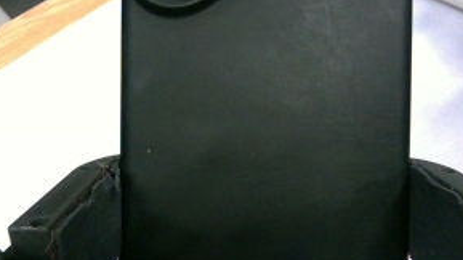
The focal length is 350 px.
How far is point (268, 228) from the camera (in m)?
0.086
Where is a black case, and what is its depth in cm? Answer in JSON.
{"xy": [268, 53], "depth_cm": 8.1}
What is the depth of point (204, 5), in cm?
8.0
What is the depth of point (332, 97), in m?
0.082
